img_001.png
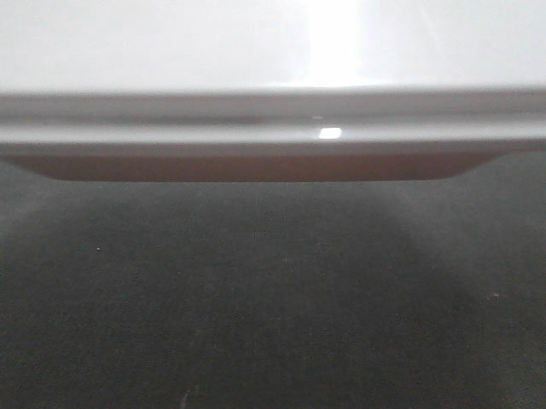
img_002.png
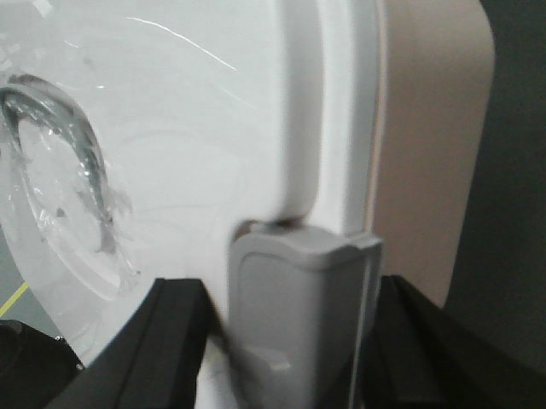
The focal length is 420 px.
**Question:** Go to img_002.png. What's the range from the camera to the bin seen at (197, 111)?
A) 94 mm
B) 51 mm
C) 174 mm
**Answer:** A

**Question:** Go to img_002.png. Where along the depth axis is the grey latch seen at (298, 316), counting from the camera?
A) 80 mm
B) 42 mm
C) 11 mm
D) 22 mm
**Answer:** A

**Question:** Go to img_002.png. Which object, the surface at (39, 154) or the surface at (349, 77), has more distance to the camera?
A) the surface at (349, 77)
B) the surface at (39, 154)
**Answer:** B

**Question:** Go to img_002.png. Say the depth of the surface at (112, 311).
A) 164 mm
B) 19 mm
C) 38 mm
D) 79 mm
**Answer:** A

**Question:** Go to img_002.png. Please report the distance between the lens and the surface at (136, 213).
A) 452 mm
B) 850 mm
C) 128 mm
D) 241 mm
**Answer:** C

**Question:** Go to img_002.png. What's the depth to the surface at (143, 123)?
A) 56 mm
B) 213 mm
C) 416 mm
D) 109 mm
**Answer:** D

